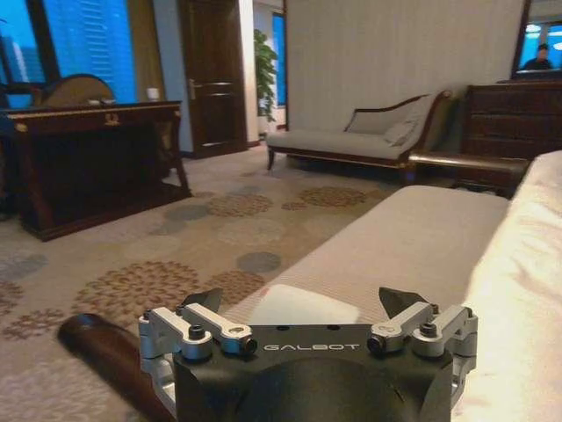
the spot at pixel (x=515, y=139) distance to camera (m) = 2.6
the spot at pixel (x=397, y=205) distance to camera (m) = 1.4
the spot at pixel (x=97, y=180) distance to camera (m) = 2.6
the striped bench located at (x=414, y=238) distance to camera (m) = 1.1
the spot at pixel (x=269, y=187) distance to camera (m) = 3.1
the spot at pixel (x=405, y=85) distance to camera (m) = 3.3
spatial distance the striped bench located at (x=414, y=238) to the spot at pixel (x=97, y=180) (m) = 2.4
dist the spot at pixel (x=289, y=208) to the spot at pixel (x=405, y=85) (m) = 1.8
